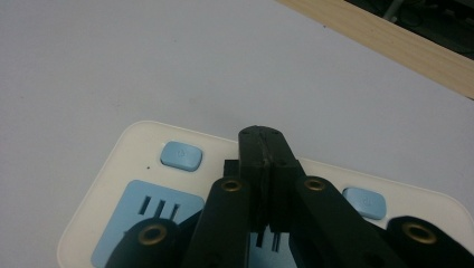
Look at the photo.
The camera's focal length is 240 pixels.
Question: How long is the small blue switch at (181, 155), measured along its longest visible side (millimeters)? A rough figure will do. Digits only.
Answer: 18

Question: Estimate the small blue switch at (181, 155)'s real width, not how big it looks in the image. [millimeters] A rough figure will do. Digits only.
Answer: 11

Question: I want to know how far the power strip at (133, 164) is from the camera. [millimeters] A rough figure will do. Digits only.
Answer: 109

